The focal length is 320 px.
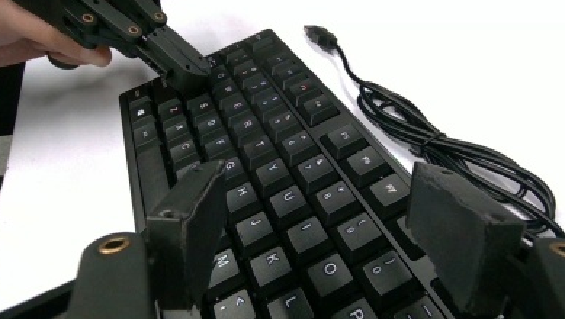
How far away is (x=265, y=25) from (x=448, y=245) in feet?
0.875

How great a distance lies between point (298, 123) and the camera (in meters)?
0.173

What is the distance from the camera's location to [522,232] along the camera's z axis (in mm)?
63

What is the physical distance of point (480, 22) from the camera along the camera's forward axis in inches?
9.29

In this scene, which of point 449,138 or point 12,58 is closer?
point 449,138

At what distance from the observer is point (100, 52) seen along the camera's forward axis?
224 millimetres

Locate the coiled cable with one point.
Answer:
(443, 148)

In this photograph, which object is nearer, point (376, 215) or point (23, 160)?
point (376, 215)

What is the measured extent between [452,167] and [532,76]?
10.0 cm

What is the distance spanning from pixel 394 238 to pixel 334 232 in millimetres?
24

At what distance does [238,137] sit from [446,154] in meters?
0.110

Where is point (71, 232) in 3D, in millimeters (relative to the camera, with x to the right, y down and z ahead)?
(-120, 42, 181)

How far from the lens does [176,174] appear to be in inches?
6.83

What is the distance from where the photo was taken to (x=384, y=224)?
5.21 inches

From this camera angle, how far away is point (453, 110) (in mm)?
187

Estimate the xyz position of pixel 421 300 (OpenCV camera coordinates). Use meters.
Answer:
(0.048, 0.049, 0.107)

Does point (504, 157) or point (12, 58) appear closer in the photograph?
point (504, 157)

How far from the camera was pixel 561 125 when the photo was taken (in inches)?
6.56
